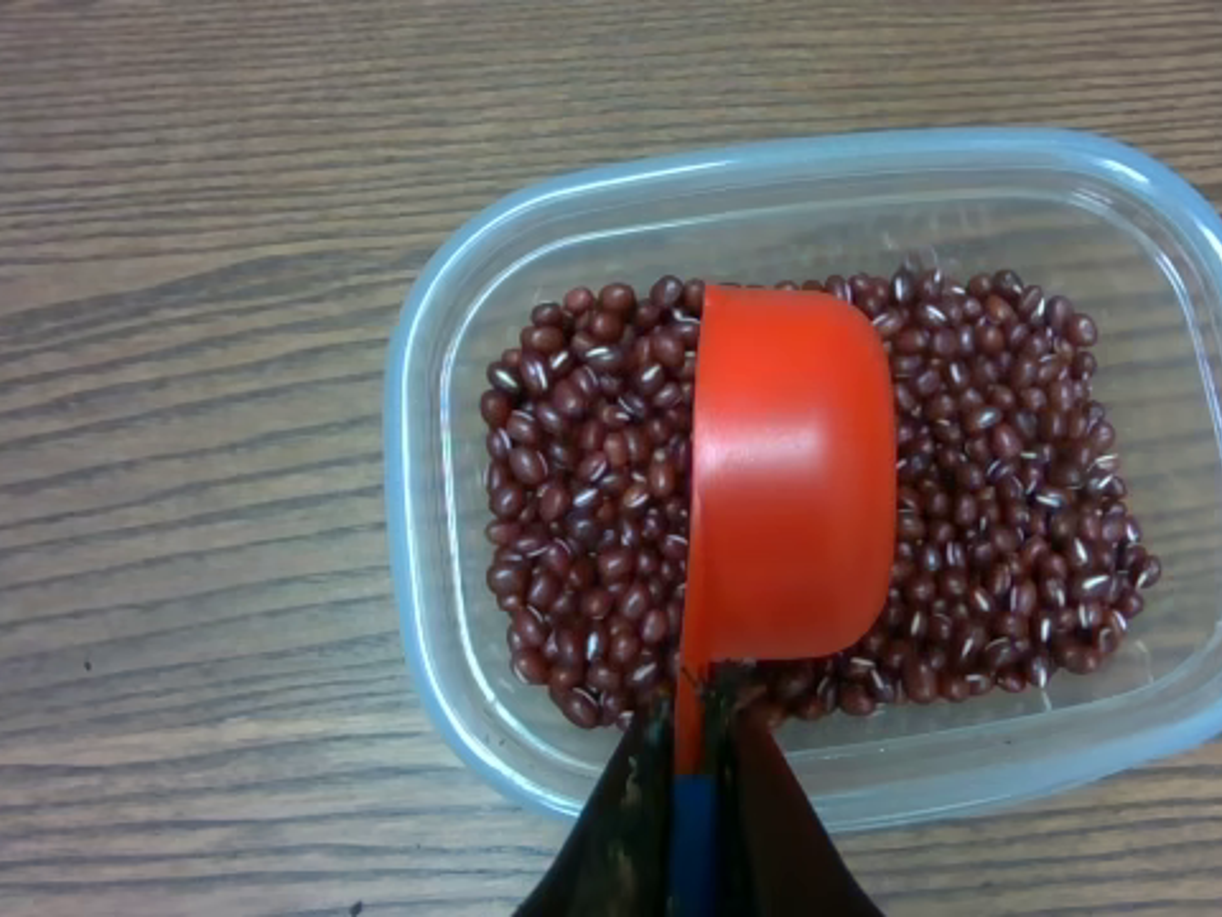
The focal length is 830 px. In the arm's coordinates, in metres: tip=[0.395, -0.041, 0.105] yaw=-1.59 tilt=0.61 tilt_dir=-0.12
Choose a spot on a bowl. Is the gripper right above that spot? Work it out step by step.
Bowl: pixel (1136, 709)
Where the gripper would land: (690, 674)
Gap right in the picture ≈ 0.074 m
Gap up in the picture ≈ -0.001 m
Picture right, in the arm's axes = (cos(yaw), sin(yaw)) = (cos(-1.59), sin(-1.59)) = (-0.019, -1.000)
Picture up, in the arm's axes = (-sin(yaw), cos(yaw)) = (1.000, -0.019)
Move = gap right × picture right + gap up × picture up = 0.074 × (-0.019, -1.000) + (-0.001) × (1.000, -0.019) = (-0.002, -0.074) m
Goal = tip + move = (0.395, -0.041) + (-0.002, -0.074) = (0.393, -0.115) m
Length of the move = √((-0.002)² + (-0.074)²) = 0.074 m
Lined up (within 0.02 m)? 0.074 ≥ 0.02, so no
